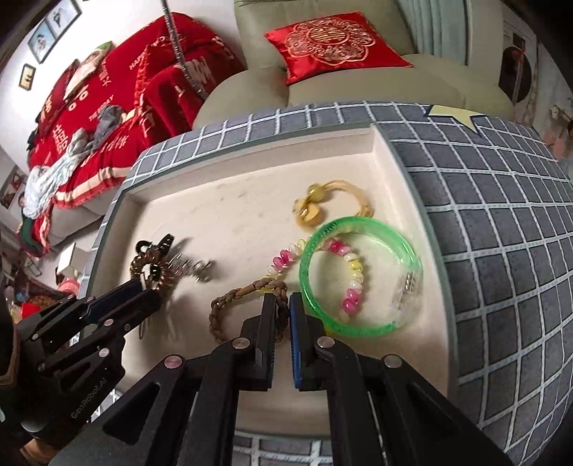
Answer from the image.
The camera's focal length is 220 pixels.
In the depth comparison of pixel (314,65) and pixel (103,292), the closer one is pixel (103,292).
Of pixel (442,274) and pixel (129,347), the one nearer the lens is pixel (442,274).
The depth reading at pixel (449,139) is 170 mm.
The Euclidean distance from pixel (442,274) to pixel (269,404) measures 125 mm.
